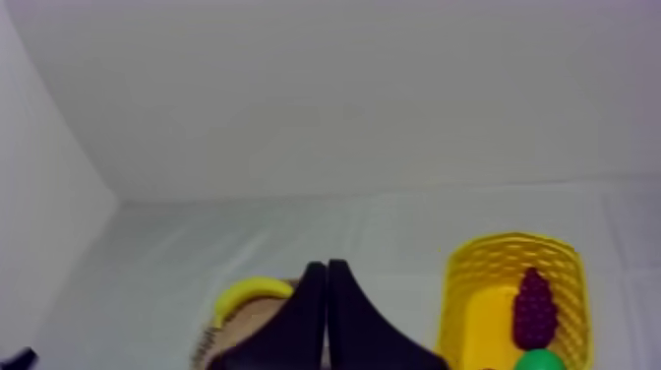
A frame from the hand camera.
Camera-to-spot at (209,198) range, in metres? A rough figure will do. Number only.
0.87

Does the spot at (103,273) appear deeper in the image than the spot at (645,71)? Reply YES or NO.
YES

Is the spot at (406,101) less than 0.4 meters out from the lens? Reply YES or NO.
NO

What's the spatial distance between the spot at (568,316) and the spot at (103,273), in metres? A rough figure will do. Number only.
0.95

